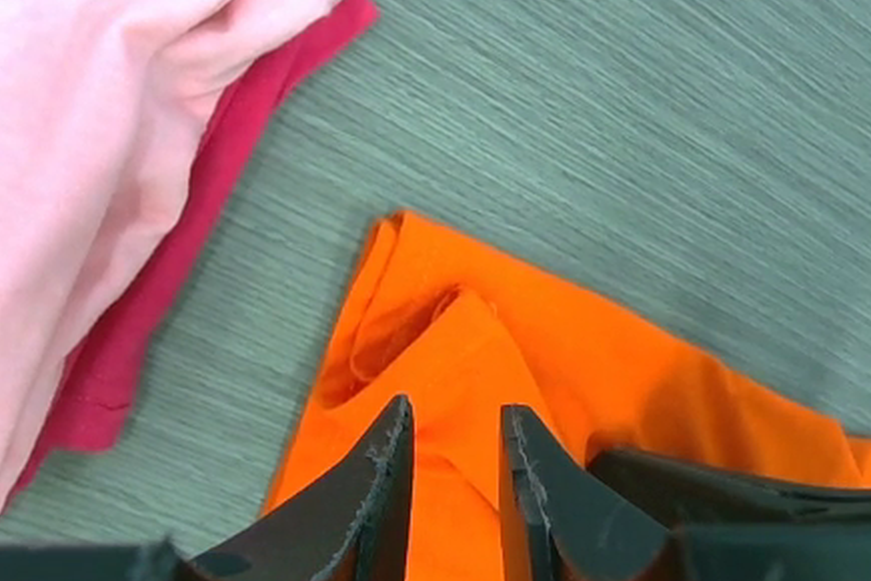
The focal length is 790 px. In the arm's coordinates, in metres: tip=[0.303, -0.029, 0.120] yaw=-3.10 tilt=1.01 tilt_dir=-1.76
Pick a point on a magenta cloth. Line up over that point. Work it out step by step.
Magenta cloth: pixel (101, 383)
Where the gripper would land: (351, 415)
Offset right in the image ≈ -0.071 m
Offset up in the image ≈ 0.009 m
Image right, in the arm's axes = (cos(yaw), sin(yaw)) = (cos(-3.10), sin(-3.10)) = (-0.999, -0.042)
Image up, in the arm's axes = (-sin(yaw), cos(yaw)) = (0.042, -0.999)
Move = offset right × image right + offset up × image up = -0.071 × (-0.999, -0.042) + 0.009 × (0.042, -0.999) = (0.071, -0.006) m
New position = tip + move = (0.303, -0.029) + (0.071, -0.006) = (0.374, -0.035) m
Distance to move = √(0.071² + (-0.006)²) = 0.071 m
Lined up before moving (within 0.02 m)? 0.071 ≥ 0.02, so no
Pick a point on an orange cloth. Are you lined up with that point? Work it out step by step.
Orange cloth: pixel (451, 323)
Where the gripper would land: (351, 415)
Offset right in the image ≈ 0.028 m
Offset up in the image ≈ 0.028 m
Image right, in the arm's axes = (cos(yaw), sin(yaw)) = (cos(-3.10), sin(-3.10)) = (-0.999, -0.042)
Image up, in the arm's axes = (-sin(yaw), cos(yaw)) = (0.042, -0.999)
Move = offset right × image right + offset up × image up = 0.028 × (-0.999, -0.042) + 0.028 × (0.042, -0.999) = (-0.027, -0.029) m
New position = tip + move = (0.303, -0.029) + (-0.027, -0.029) = (0.276, -0.058) m
Distance to move = √((-0.027)² + (-0.029)²) = 0.040 m
Lined up (within 0.02 m)? 0.040 ≥ 0.02, so no
